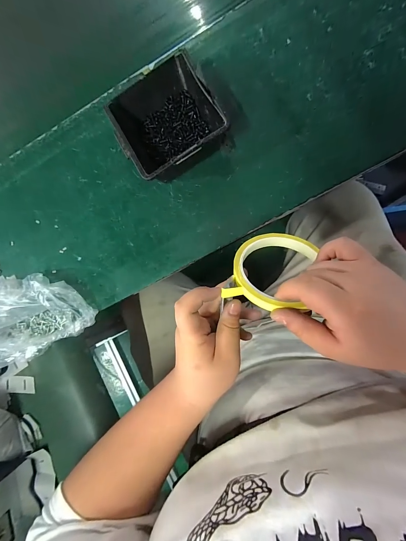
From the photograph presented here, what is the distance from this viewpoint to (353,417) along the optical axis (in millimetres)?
223

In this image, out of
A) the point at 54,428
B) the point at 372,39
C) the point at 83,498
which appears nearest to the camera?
the point at 83,498

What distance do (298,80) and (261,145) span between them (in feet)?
0.32

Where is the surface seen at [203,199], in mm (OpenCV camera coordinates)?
(0, -99, 338)

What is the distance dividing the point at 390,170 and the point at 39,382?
4.178 feet

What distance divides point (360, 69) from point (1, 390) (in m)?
0.67

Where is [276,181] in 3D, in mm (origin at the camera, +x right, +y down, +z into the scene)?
(98, -118, 322)

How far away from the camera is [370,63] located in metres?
0.31

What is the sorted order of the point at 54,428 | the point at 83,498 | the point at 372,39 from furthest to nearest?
the point at 54,428 > the point at 372,39 > the point at 83,498

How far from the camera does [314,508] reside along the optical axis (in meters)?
0.17

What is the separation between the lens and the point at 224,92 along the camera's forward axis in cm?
33.3

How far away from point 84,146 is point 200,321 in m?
0.33

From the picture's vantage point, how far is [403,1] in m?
0.30

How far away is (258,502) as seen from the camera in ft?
0.60

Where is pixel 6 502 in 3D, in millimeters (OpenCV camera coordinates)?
(-254, 301, 314)

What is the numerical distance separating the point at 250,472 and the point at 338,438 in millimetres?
83

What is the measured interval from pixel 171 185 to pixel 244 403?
0.30 m

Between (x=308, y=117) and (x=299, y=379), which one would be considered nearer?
(x=299, y=379)

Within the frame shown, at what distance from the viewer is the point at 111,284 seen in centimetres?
35.6

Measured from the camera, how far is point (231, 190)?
332 mm

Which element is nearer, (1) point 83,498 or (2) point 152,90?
(1) point 83,498

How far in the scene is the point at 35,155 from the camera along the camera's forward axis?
38.2 cm
